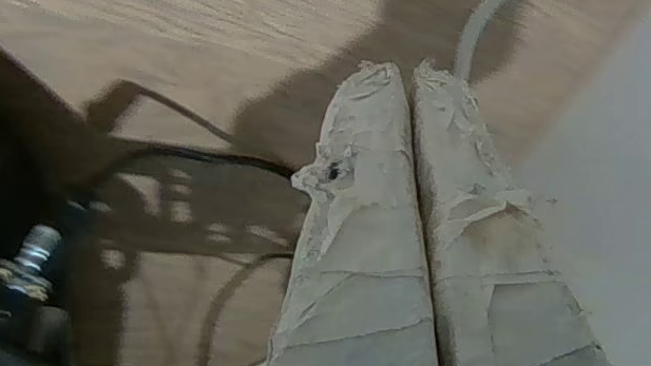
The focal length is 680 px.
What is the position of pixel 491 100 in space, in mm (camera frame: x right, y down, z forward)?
(159, -79, 642)

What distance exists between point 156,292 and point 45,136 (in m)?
0.275

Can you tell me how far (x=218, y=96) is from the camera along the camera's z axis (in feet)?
1.965

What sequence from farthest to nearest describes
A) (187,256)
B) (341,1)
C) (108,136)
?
(187,256) → (108,136) → (341,1)

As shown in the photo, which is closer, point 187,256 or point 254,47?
point 254,47

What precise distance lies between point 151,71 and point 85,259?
27.8 centimetres

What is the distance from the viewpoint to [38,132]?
602 mm

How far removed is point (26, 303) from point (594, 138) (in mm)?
481

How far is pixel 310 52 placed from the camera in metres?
0.573

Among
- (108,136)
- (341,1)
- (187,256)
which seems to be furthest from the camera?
(187,256)

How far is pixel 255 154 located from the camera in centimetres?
66.1

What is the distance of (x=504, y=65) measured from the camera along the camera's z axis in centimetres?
61.0

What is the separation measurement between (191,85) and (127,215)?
0.618ft

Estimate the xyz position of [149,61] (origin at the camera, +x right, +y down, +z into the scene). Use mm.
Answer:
(-144, -100, 560)

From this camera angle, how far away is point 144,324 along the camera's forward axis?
864mm

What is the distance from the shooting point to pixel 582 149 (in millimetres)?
625

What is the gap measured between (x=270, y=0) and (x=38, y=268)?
0.256 metres

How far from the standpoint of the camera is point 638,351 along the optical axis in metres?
0.548

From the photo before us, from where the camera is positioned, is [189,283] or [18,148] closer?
[18,148]

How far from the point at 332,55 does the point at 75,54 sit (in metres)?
0.209

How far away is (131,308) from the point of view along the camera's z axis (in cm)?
83.3

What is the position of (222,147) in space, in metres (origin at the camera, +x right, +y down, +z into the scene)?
(-0.096, -0.034, 0.647)
